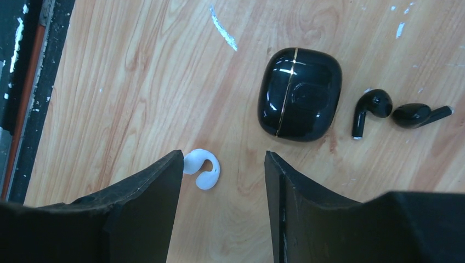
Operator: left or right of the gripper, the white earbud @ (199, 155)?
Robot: Left
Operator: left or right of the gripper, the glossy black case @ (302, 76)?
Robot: Right
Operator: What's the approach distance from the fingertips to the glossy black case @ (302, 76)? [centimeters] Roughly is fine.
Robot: 2 centimeters
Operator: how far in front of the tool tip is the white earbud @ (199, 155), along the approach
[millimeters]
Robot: 9 millimeters
